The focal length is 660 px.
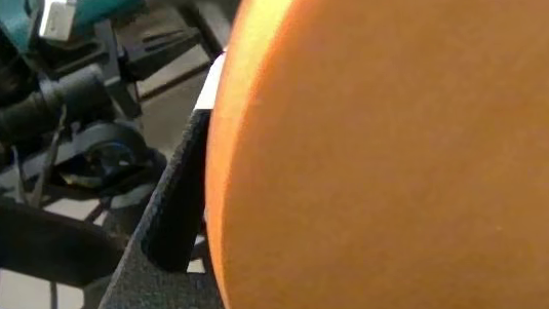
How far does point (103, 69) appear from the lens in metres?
0.592

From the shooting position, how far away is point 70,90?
1.963ft

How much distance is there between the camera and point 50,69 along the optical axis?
0.598 metres

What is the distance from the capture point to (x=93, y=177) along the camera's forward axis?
643mm
